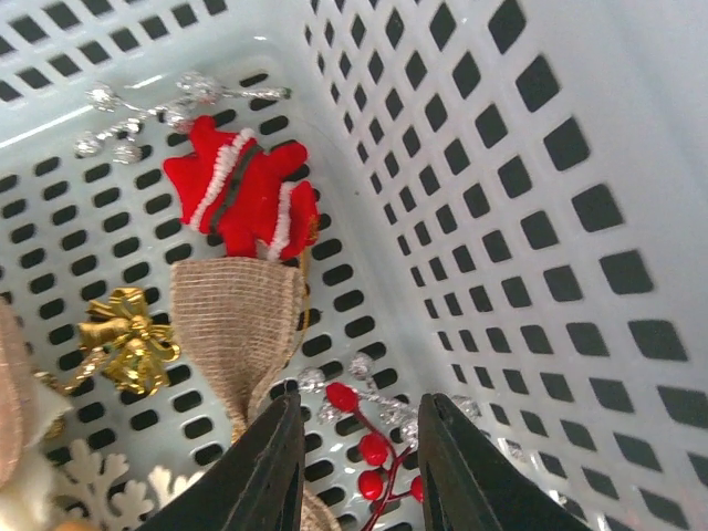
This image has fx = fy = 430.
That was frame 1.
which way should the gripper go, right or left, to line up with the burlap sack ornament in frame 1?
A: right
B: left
B
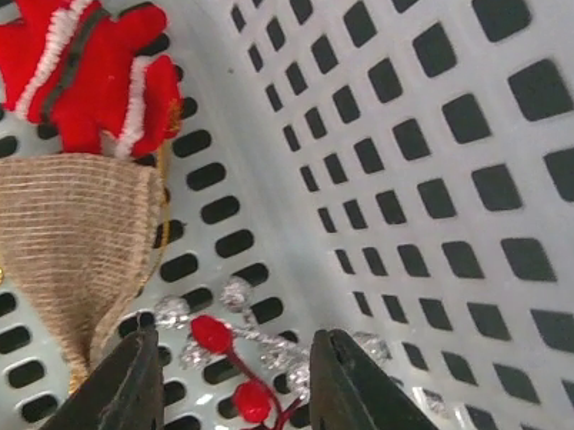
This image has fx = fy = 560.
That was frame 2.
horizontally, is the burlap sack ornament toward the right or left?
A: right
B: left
B
